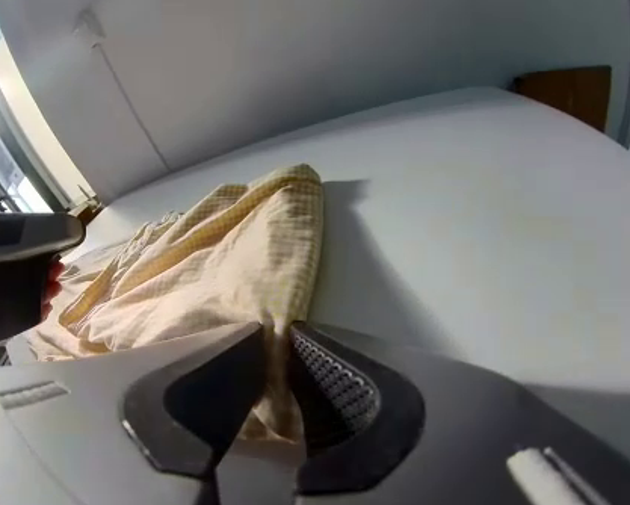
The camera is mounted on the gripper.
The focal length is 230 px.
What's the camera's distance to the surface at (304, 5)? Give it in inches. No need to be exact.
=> 13
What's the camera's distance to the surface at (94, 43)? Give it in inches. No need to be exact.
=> 11
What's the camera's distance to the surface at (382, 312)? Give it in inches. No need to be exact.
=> 6
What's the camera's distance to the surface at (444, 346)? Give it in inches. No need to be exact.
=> 5
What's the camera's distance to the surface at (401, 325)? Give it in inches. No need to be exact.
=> 5
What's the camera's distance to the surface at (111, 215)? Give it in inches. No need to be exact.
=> 20
